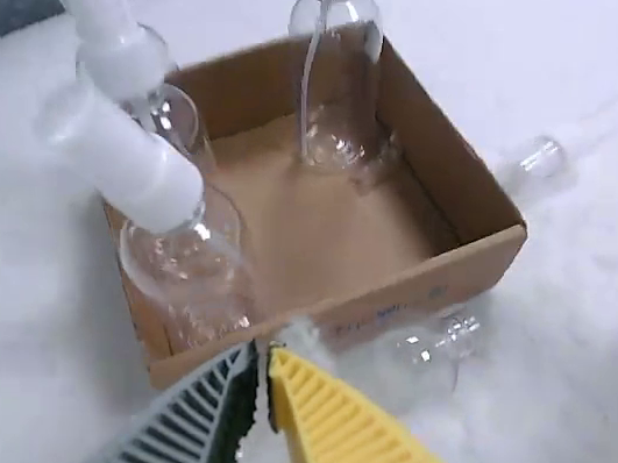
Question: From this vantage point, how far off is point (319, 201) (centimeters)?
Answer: about 27.7cm

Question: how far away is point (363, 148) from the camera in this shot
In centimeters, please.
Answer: about 29.0cm

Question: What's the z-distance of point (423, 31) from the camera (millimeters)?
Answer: about 348mm

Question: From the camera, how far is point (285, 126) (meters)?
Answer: about 0.306m

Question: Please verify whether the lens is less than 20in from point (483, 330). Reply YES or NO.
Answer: YES

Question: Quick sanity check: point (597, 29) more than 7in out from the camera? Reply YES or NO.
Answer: YES

